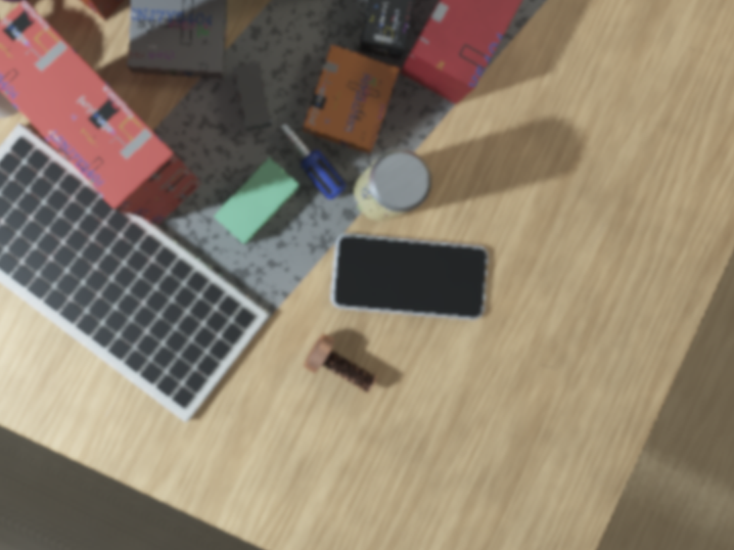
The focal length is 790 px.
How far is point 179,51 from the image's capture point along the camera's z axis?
73.0cm

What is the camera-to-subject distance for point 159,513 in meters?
1.157

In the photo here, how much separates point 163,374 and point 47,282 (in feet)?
0.458

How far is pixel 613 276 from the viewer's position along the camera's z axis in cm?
80.9

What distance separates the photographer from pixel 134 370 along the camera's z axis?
739 millimetres

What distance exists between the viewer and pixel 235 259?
765 mm

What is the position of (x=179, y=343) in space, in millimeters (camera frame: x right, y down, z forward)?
(-180, 65, 743)

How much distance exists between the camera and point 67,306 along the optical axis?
2.397 ft

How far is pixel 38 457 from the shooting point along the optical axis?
113.4cm

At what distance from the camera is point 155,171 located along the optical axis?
0.554 metres

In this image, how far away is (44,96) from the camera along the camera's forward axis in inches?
21.34

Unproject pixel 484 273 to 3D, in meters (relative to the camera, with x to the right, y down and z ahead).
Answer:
(0.115, -0.003, 0.785)

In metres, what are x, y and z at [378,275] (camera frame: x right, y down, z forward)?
(0.011, 0.000, 0.773)
